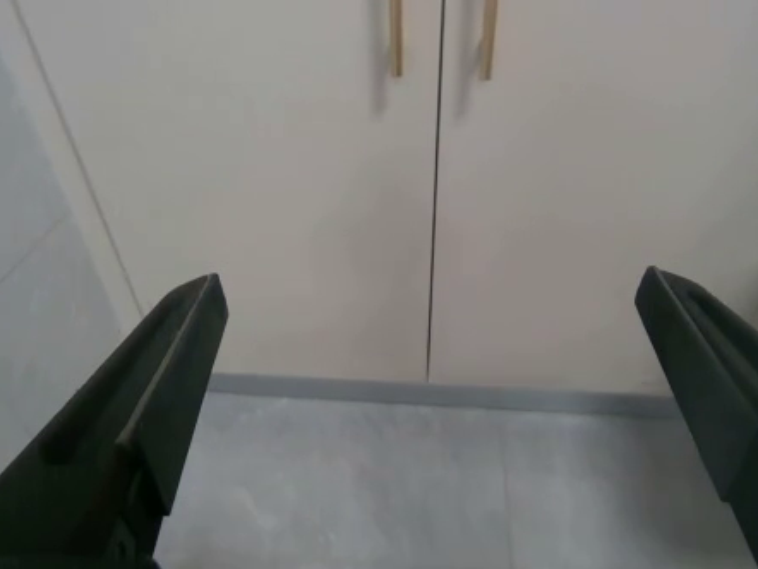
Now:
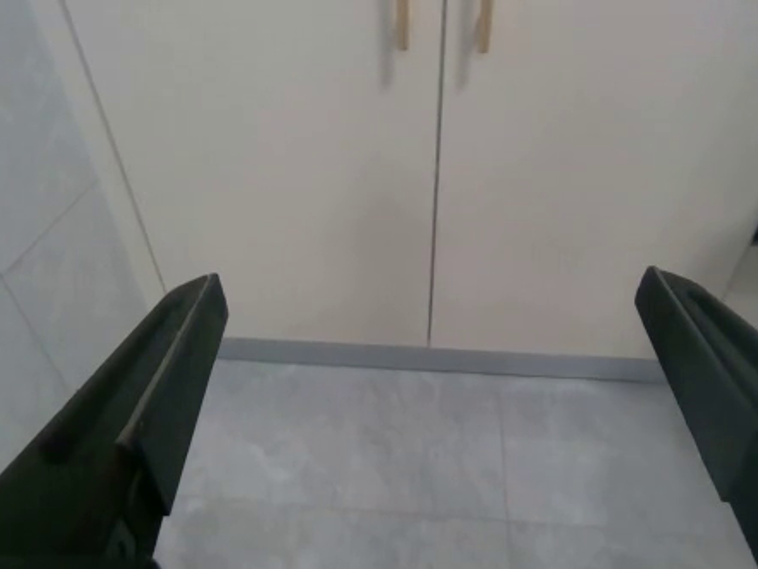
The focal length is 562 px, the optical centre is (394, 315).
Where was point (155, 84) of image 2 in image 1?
[127, 112]
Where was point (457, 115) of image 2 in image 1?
[456, 145]
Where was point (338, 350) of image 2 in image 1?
[332, 384]
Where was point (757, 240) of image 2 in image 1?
out of view
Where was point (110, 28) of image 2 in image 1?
[76, 52]
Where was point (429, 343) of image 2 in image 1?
[428, 377]
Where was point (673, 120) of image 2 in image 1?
[692, 150]
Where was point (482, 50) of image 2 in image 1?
[484, 77]
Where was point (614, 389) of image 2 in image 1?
[624, 424]
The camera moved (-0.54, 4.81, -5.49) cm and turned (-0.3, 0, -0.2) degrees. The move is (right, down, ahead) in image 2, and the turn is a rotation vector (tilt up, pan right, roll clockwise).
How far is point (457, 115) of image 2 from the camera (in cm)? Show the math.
In image 1: (456, 145)
Lens distortion: small
Without the rotation = (456, 145) rotated by (0.3, 0, 0.2) degrees = (457, 142)
Disparity in y = 142 - 115 = 27 px
Pixels from centre = 142 - 315 = -173 px
Depth = (focal length * move down - pixels from centre * move ahead) / disparity = (562 * 4.81 - (-173) * (-5.49)) / 27 = (2703.22 - 949.77) / 27 = 1753.45 / 27 = 64.9 cm
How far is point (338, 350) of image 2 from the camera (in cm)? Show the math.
In image 1: (332, 384)
Lens distortion: small
Without the rotation = (332, 384) rotated by (0.3, 0, 0.2) degrees = (332, 381)
Disparity in y = 381 - 350 = 31 px
Pixels from centre = 381 - 315 = 66 px
Depth = (focal length * move down - pixels from centre * move ahead) / disparity = (562 * 4.81 - 66 * (-5.49)) / 31 = (2703.22 - (-362.34)) / 31 = 3065.56 / 31 = 98.9 cm
